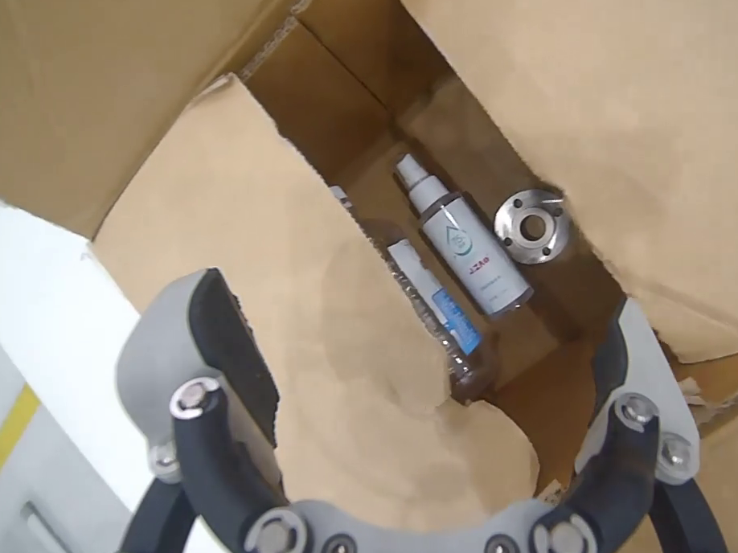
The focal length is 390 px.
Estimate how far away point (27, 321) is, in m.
0.420
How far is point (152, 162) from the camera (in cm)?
17.2
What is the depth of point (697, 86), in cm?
13.5
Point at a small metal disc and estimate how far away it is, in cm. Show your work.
Position in the image: (530, 224)
Edge pixels: (520, 191), (544, 261)
Size in the image = sqrt((544 - 520)^2 + (261 - 191)^2) = 74 px
True size ≈ 5.3 cm
Distance = focal length * true size / size in the image = 390 * 5.3 / 74 = 27.9 cm
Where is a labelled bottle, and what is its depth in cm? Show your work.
Position in the image: (458, 235)
Edge pixels: (401, 158), (514, 308)
Size in the image = sqrt((514 - 401)^2 + (308 - 158)^2) = 188 px
True size ≈ 12.9 cm
Distance = focal length * true size / size in the image = 390 * 12.9 / 188 = 26.8 cm
